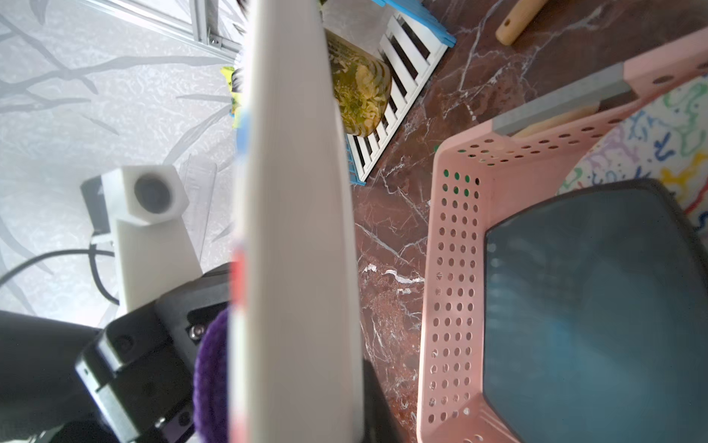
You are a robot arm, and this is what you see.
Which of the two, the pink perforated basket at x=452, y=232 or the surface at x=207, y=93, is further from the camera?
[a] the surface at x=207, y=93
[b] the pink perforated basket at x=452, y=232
[a] the surface at x=207, y=93

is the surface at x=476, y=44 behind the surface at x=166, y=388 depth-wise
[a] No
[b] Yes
[b] Yes

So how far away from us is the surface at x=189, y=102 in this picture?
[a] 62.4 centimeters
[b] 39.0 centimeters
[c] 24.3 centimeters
[a] 62.4 centimeters

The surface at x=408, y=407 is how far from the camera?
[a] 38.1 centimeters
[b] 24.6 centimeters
[a] 38.1 centimeters

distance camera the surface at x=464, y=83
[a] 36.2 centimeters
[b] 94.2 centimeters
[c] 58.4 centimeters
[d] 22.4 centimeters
[a] 36.2 centimeters

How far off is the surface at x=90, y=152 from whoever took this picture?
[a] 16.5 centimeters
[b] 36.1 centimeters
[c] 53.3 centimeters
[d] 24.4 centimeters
[c] 53.3 centimeters

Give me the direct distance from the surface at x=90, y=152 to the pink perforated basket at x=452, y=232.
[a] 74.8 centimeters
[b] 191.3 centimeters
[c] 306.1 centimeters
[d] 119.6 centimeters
[a] 74.8 centimeters

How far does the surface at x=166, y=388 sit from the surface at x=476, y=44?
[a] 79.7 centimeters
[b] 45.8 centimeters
[b] 45.8 centimeters

